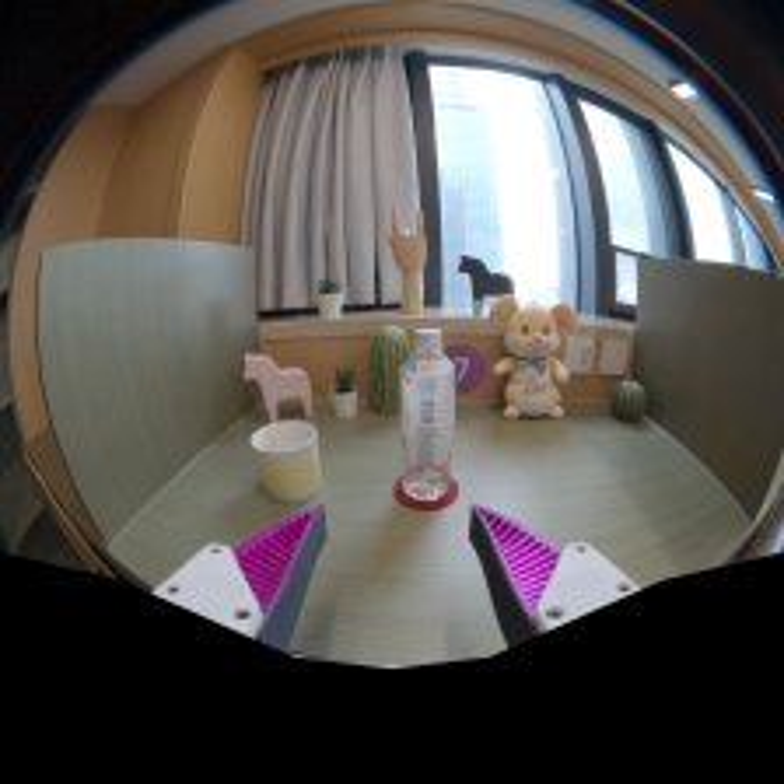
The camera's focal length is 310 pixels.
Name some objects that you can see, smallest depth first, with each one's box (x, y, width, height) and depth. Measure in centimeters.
1. clear plastic bottle: [399, 329, 56, 171]; 32.3 cm
2. white yellow cup: [252, 420, 70, 80]; 43.9 cm
3. round green cactus: [609, 382, 39, 42]; 53.8 cm
4. mouse plush toy: [490, 294, 88, 126]; 59.1 cm
5. pink horse figurine: [245, 354, 67, 66]; 60.8 cm
6. green cactus: [371, 326, 39, 87]; 61.2 cm
7. small potted plant: [332, 368, 25, 48]; 64.0 cm
8. black horse figurine: [458, 256, 56, 59]; 68.6 cm
9. small potted plant: [318, 276, 25, 42]; 68.7 cm
10. purple round sign: [444, 343, 42, 53]; 69.1 cm
11. wooden hand model: [388, 206, 39, 109]; 70.4 cm

